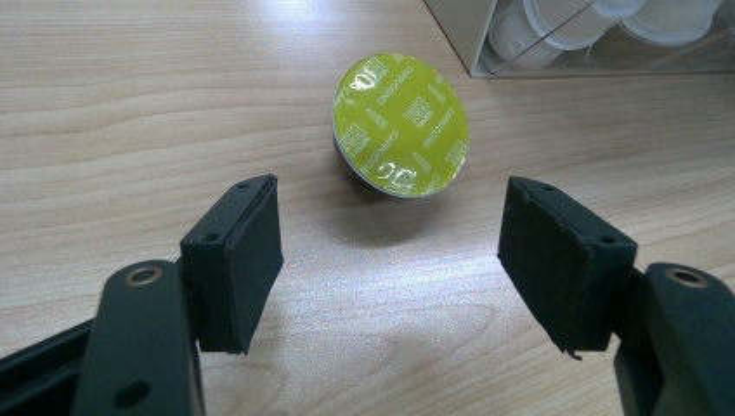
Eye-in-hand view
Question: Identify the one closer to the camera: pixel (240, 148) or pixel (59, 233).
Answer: pixel (59, 233)

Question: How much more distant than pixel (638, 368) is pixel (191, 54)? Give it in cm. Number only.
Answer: 11.9

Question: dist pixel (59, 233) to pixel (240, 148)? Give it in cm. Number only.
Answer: 6.8

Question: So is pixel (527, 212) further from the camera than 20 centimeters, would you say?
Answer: no

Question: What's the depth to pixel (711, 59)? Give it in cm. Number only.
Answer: 24.4

